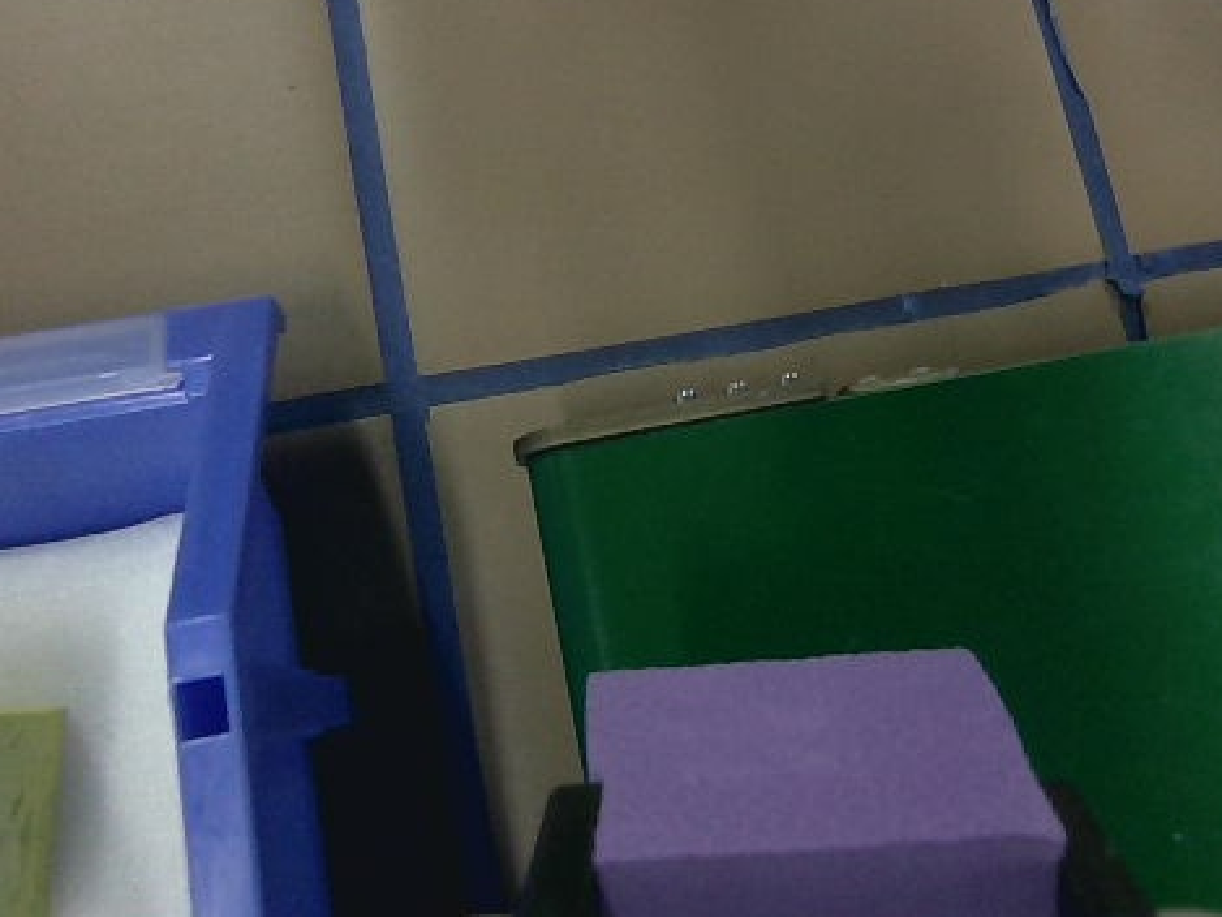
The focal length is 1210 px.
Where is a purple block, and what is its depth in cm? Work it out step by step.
Location: (827, 855)
Opposite edges: (596, 867), (1062, 843)
Size in pixels = sqrt((1062 - 596)**2 + (867 - 843)**2) = 467 px
Actual size ~ 5.0 cm
Distance = focal length * actual size / size in pixels = 1210 * 5.0 / 467 = 13.0 cm
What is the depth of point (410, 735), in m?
0.345
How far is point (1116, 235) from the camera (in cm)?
41.3
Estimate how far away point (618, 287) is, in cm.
38.6
